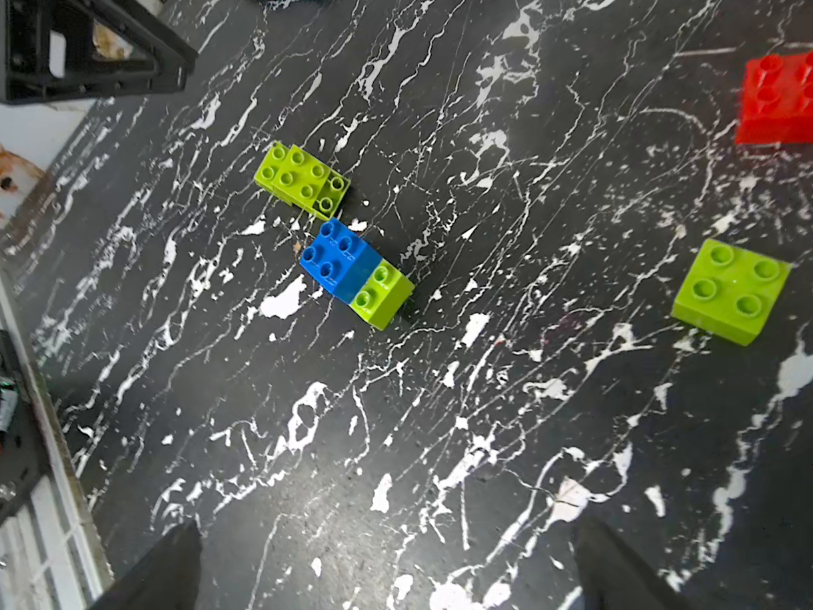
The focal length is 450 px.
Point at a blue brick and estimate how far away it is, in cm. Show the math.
Location: (339, 257)
Opposite edges: (315, 242), (365, 280)
Apparent size = √((365 - 315)² + (280 - 242)²) = 63 px
True size ≈ 3.5 cm
Depth = focal length · true size / apparent size = 450 · 3.5 / 63 = 25.0 cm
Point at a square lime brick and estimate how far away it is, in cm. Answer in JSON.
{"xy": [730, 291], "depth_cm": 18.9}
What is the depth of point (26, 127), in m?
0.58
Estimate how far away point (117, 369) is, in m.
0.38
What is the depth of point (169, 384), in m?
0.35
